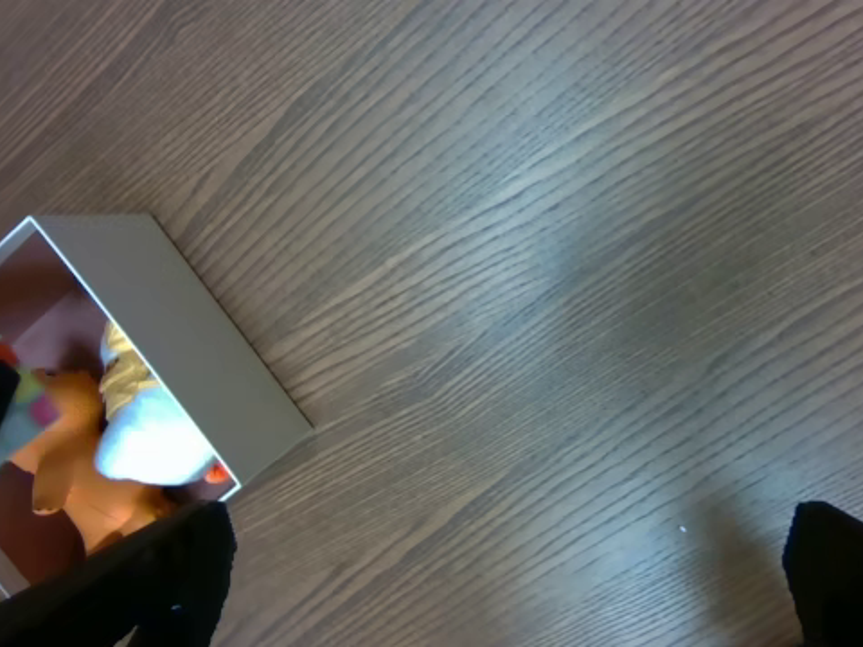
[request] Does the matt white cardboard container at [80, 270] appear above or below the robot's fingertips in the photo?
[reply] In the photo, the matt white cardboard container at [80, 270] is above the robot's fingertips.
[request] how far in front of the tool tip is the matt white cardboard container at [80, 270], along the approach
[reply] The matt white cardboard container is 232 mm ahead.
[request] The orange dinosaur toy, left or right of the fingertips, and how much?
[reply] Roughly 262 mm left.
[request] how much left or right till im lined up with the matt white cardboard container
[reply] Should be 237 mm left.
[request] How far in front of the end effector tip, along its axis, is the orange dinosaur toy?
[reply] Close to 227 mm.
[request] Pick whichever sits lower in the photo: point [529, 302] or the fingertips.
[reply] The fingertips are lower in the photo.
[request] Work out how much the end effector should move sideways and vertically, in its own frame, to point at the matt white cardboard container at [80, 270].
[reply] It's 237 mm left and 37 mm down in the gripper's frame.
